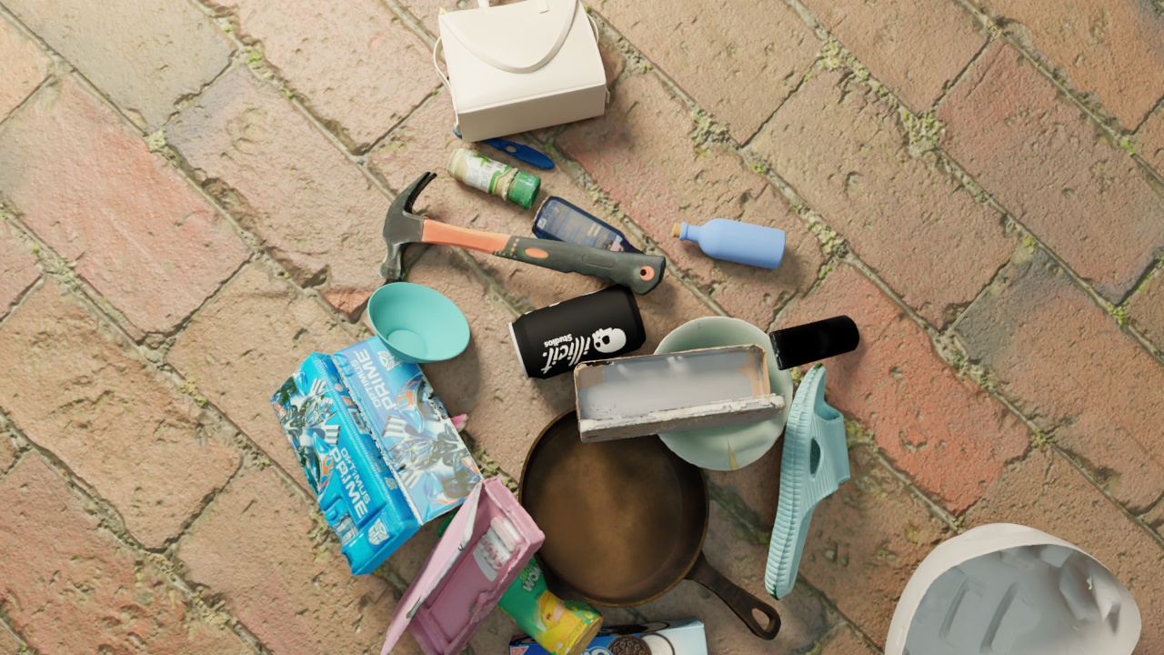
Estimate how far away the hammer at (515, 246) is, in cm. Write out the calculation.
Edge pixels: (385, 243), (663, 257)
Actual size across the line of sight ≈ 31.9 cm
Size in the image = √((663 − 385)² + (257 − 243)²) = 278 px
Focal length ≈ 830 px
Distance from the camera = focal length × actual size ÷ size in the image = 830 × 31.9 ÷ 278 = 95.2 cm
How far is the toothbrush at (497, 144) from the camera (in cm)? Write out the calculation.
Edge pixels: (453, 127), (554, 165)
Actual size across the line of sight ≈ 13.1 cm
Size in the image = √((554 − 453)² + (165 − 127)²) = 108 px
Distance from the camera = focal length × actual size ÷ size in the image = 830 × 13.1 ÷ 108 = 100.7 cm
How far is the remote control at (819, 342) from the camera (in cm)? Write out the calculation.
Edge pixels: (773, 353), (858, 329)
Actual size across the line of sight ≈ 10.2 cm
Size in the image = √((858 − 773)² + (353 − 329)²) = 88 px
Distance from the camera = focal length × actual size ÷ size in the image = 830 × 10.2 ÷ 88 = 96.2 cm
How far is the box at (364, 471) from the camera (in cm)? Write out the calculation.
Edge pixels: (314, 352), (408, 540)
Actual size across the line of sight ≈ 23.2 cm
Size in the image = √((408 − 314)² + (540 − 352)²) = 210 px
Distance from the camera = focal length × actual size ÷ size in the image = 830 × 23.2 ÷ 210 = 91.7 cm
